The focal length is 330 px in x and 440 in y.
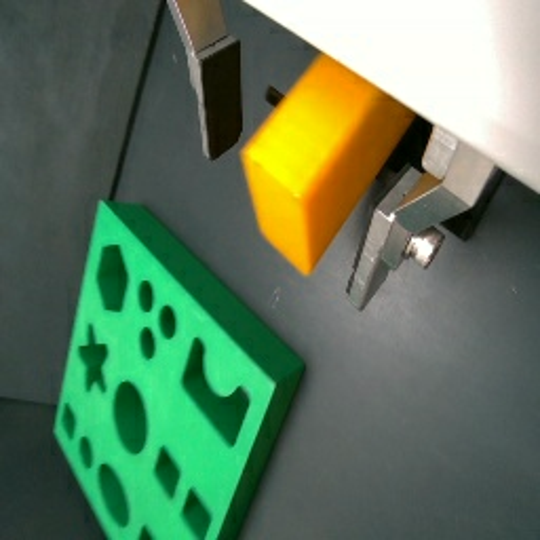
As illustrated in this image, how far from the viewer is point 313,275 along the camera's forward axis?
261 millimetres

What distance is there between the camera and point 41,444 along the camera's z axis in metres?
0.437

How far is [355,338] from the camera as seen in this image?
24.5 centimetres

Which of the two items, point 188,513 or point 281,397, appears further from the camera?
point 188,513

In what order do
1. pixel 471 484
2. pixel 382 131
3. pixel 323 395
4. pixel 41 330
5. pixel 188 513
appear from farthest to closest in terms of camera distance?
pixel 41 330, pixel 188 513, pixel 323 395, pixel 471 484, pixel 382 131

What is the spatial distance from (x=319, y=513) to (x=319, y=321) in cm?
11.7

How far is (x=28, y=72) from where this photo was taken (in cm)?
33.2

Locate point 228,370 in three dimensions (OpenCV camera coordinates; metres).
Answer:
(-0.026, 0.055, 0.246)

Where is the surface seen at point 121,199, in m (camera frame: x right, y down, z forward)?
(-0.169, -0.065, 0.389)

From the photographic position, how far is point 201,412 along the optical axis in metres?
0.263

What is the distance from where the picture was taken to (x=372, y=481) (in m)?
0.241

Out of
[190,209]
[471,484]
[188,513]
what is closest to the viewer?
[471,484]

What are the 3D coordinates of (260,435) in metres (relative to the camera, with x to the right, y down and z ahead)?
(-0.002, 0.090, 0.243)

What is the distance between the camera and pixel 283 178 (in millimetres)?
122

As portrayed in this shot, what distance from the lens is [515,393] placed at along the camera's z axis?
19.4 centimetres

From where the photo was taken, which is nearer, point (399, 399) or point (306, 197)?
point (306, 197)

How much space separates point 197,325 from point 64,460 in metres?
0.315

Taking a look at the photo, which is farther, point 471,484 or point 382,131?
point 471,484

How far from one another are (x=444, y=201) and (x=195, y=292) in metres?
0.211

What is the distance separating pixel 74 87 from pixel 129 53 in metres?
0.064

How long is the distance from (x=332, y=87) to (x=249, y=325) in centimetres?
17.1

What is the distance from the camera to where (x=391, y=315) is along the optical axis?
23.1 centimetres

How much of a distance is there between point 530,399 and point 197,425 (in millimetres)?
225
